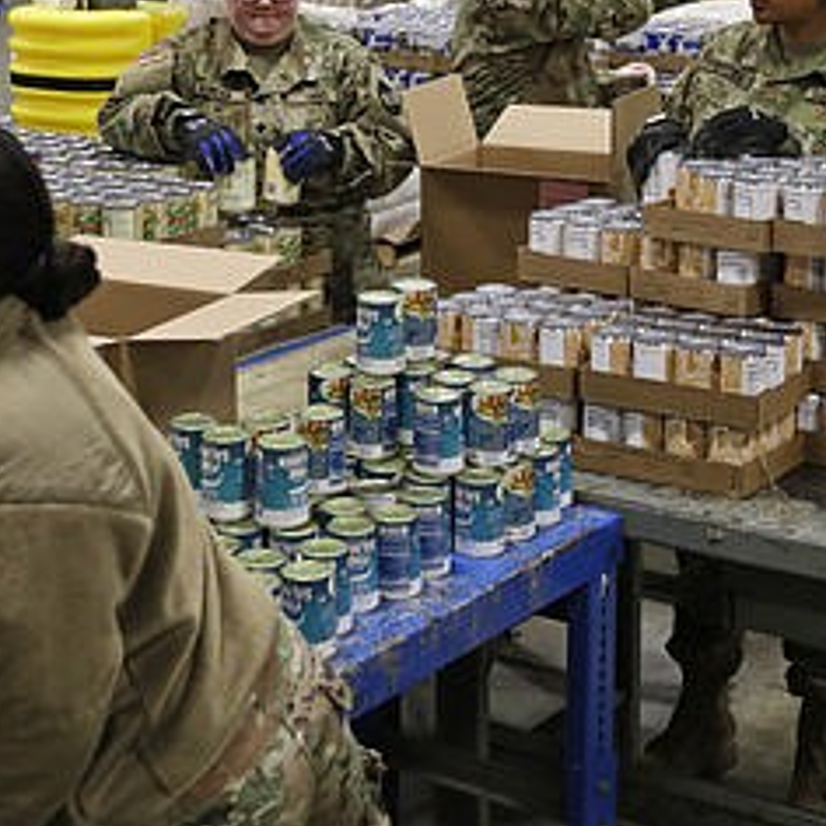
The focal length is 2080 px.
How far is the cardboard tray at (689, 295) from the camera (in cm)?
368.4
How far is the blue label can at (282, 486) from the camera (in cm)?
301.0
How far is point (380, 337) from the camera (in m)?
3.346
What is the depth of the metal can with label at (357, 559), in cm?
302.3
